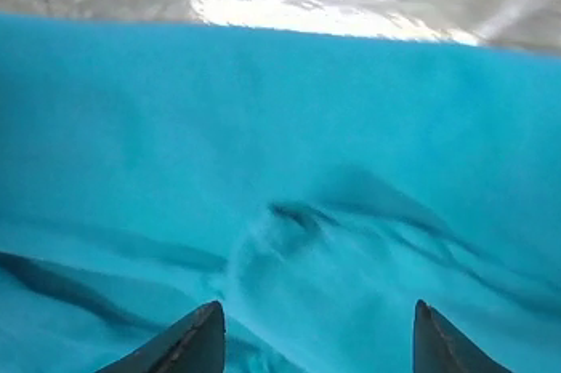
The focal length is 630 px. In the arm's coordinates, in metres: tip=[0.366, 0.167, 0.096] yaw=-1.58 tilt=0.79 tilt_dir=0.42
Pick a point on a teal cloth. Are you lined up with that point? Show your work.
Teal cloth: at (39, 188)
Spot straight below the gripper: (405, 263)
Gap right in the image ≈ -0.166 m
Gap up in the image ≈ 0.020 m
Image right, in the arm's axes = (cos(yaw), sin(yaw)) = (cos(-1.58), sin(-1.58)) = (-0.009, -1.000)
Image up, in the arm's axes = (-sin(yaw), cos(yaw)) = (1.000, -0.009)
Move = gap right × image right + gap up × image up = -0.166 × (-0.009, -1.000) + 0.020 × (1.000, -0.009) = (0.021, 0.166) m
Goal = tip + move = (0.366, 0.167) + (0.021, 0.166) = (0.387, 0.333) m
Distance to move = √(0.021² + 0.166²) = 0.167 m
Lined up (within 0.02 m)? 0.167 ≥ 0.02, so no
